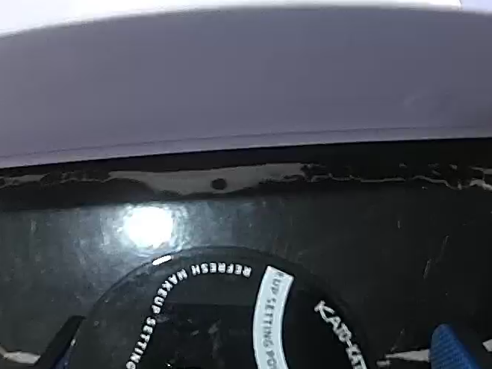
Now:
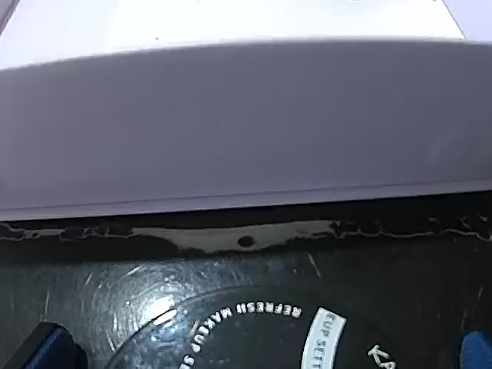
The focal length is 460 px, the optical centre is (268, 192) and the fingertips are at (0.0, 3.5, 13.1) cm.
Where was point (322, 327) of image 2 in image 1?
[271, 285]
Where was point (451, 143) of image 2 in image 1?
[425, 97]
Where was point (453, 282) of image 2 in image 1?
[419, 231]
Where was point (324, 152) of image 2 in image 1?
[293, 98]
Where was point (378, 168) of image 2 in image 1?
[349, 114]
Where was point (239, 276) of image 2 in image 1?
[209, 221]
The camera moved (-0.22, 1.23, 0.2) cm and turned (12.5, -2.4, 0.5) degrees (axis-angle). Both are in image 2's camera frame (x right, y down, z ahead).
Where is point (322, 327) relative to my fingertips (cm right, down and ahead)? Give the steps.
Same point in image 1: (271, 285)
Lens distortion: too large to triangulate
Estimated depth ≈ 10.1 cm
Right of the camera = (x - centre x) × depth / focal length = (322 - 268) × 10.1 / 460 = 1.2 cm
Down from the camera = (y - centre y) × depth / focal length = (327 - 192) × 10.1 / 460 = 3.0 cm
Offset = (right, down, depth) - fingertips = (1.2, 3.0, 10.1) - (0.0, 3.5, 13.1) = (1.2, -0.5, -3.0) cm
Between the fingers? maybe
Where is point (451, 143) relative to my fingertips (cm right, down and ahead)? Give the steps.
Same point in image 1: (425, 97)
Lens distortion: large, but it has little effect on this depth
Corrected for the turn = (425, 97) rotated by (-12.5, 2.4, -0.5) degrees = (443, 197)
Parallax in y = 197 - 143 = 54 px
Pixels from centre = 197 - 192 = 5 px
Depth = (focal length × move down - pixels from centre × move ahead) / parallax = (460 × 1.23 - 5 × 0.2) / 54 = (565.8 - 1) / 54 = 564.8 / 54 = 10.5 cm
Right of the camera ≈ 4.4 cm
Down from the camera ≈ -1.2 cm
Offset = (right, down, depth) - fingertips = (4.4, -1.2, 10.5) - (0.0, 3.5, 13.1) = (4.4, -4.7, -2.6) cm
Between the fingers? no
